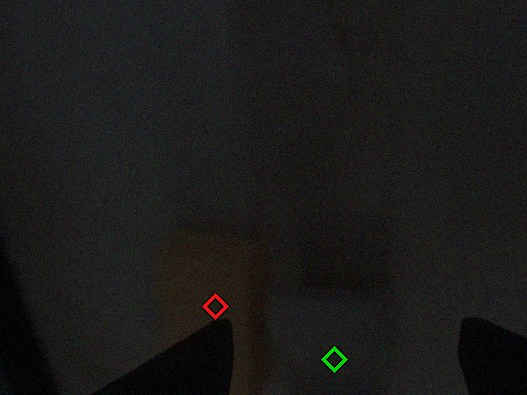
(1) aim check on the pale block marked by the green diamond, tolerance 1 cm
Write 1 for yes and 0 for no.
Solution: 0
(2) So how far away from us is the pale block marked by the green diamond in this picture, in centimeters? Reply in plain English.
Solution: Approximately 16.5 cm.
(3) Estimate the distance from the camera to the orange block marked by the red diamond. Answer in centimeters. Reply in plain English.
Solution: Somewhere near 14.2 cm.
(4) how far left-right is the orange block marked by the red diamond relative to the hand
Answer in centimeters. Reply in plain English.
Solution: That's 3.7 cm left.
